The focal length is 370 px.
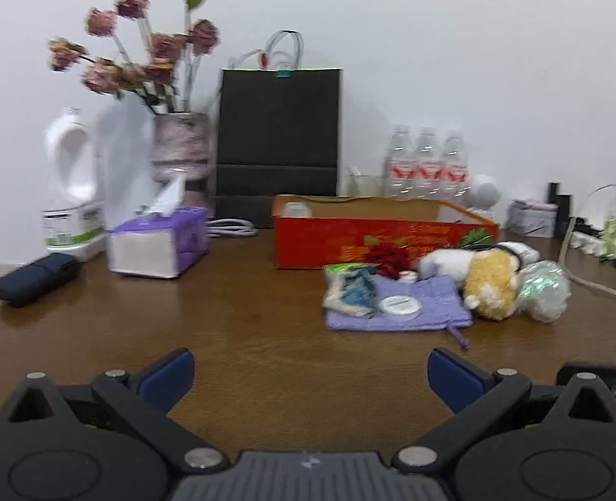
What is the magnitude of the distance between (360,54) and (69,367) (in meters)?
0.794

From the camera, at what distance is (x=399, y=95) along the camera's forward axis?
0.760 meters

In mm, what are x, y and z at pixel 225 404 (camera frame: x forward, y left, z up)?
(226, 56, -103)

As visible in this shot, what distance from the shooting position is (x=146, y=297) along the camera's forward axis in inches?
15.20

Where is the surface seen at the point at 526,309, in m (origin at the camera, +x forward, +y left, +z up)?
(0.338, -0.233, -0.062)

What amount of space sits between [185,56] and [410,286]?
594mm

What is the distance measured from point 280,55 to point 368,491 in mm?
843

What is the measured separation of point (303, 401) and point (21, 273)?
385 mm

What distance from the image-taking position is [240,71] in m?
0.666

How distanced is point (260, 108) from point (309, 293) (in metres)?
0.435

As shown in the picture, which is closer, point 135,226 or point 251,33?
point 135,226

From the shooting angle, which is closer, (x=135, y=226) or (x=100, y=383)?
(x=100, y=383)

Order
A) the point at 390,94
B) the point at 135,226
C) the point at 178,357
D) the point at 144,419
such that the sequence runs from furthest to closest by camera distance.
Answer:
the point at 390,94
the point at 135,226
the point at 178,357
the point at 144,419

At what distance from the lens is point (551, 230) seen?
0.750 meters

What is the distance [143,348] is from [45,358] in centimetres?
9.6

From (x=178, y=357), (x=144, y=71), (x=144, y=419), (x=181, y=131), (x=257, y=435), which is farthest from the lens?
(x=181, y=131)

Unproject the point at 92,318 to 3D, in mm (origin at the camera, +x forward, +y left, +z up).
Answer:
(327, 223, -69)

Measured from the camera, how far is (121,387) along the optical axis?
82 mm

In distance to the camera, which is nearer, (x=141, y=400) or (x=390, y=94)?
(x=141, y=400)

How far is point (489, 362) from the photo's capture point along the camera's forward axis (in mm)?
272

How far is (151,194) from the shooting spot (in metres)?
0.843

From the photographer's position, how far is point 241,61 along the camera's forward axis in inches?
27.73

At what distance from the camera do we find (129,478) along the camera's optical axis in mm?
48
